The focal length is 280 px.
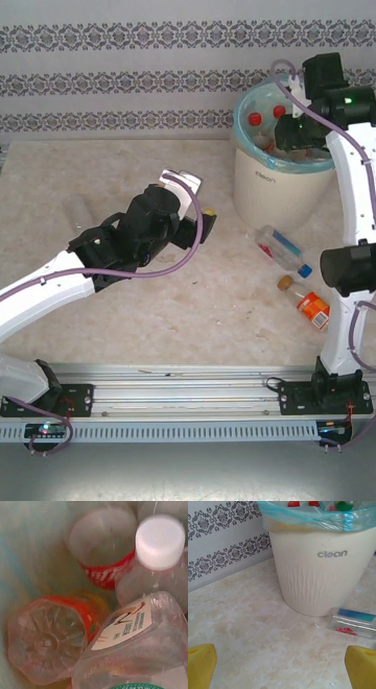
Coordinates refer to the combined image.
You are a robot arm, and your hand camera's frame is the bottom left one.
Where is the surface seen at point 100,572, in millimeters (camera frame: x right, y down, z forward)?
(6, -19, 239)

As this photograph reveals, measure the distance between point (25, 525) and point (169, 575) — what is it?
104 millimetres

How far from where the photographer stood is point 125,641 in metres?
0.117

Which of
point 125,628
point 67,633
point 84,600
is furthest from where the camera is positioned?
point 84,600

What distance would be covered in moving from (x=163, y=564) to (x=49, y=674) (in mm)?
107

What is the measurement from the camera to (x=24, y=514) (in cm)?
19.1

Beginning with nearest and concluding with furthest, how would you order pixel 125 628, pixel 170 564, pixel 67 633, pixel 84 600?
1. pixel 125 628
2. pixel 170 564
3. pixel 67 633
4. pixel 84 600

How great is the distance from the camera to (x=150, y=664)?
0.346 ft

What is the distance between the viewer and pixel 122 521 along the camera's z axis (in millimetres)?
219

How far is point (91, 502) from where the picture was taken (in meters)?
0.202

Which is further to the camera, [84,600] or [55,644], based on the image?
[84,600]

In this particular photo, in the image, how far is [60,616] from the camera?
19.6cm

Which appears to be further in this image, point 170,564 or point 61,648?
point 61,648

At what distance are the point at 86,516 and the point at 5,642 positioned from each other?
4.23 inches

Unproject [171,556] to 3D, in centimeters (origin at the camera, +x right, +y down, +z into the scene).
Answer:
(4.8, -2.4, 16.9)

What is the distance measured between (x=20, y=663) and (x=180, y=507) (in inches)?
6.60

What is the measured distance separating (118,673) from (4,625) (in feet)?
0.384

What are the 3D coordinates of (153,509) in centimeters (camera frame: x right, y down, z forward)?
(4.6, -6.6, 21.5)

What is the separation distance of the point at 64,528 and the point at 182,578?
0.099m

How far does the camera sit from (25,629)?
0.197m

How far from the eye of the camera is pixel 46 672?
7.61 inches

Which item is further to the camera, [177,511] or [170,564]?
[177,511]

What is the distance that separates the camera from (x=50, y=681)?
0.195 metres
